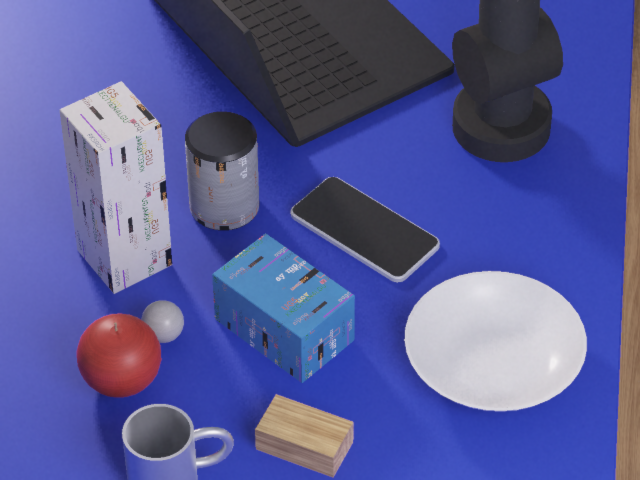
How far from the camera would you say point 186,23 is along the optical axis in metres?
2.437

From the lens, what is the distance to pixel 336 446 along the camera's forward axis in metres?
2.040

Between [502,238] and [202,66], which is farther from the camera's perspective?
[202,66]

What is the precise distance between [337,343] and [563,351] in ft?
0.734

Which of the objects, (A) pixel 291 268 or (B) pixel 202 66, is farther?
(B) pixel 202 66

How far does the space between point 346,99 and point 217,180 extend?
0.242 m

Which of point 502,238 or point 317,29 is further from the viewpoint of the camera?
point 317,29

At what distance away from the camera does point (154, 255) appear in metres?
2.213

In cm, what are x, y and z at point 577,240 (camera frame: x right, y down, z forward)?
(26.9, 0.1, 226.3)

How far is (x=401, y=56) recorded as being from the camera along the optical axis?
2.439 m

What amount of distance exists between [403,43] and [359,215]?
0.885 feet

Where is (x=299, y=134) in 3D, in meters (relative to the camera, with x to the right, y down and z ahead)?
(-0.022, -0.115, 2.354)

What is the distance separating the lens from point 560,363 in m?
2.132

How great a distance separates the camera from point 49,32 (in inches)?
97.89

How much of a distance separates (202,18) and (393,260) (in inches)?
13.52

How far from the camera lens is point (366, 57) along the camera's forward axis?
2.438 m

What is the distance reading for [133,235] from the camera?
2.173m
